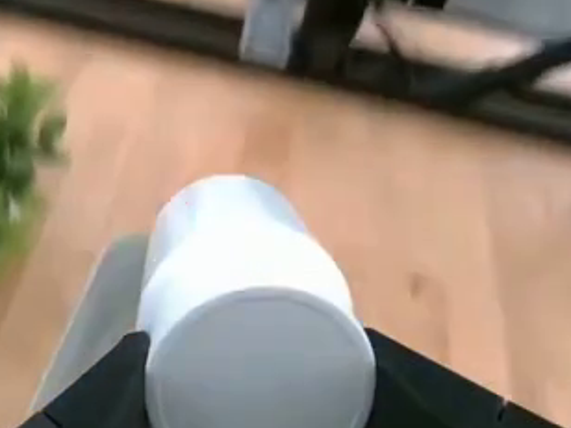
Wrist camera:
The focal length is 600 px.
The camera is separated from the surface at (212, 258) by 99 millimetres.
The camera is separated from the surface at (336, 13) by 600 millimetres.
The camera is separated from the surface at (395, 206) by 569 millimetres.
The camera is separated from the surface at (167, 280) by 102 millimetres.
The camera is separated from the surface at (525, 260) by 565 millimetres.
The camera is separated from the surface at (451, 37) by 766 millimetres.
